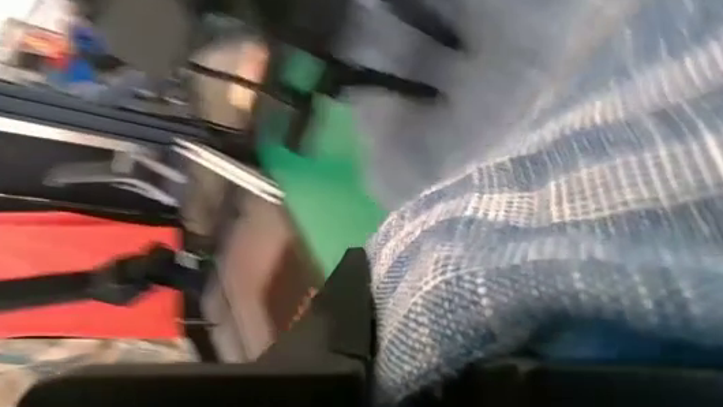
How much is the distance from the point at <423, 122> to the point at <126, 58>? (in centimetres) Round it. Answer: 21
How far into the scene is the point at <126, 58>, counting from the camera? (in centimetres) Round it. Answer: 24
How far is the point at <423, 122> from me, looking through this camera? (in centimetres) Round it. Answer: 34
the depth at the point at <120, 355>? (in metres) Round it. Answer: 2.08
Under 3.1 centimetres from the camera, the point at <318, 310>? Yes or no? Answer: no
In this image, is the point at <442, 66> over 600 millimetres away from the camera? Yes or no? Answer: no
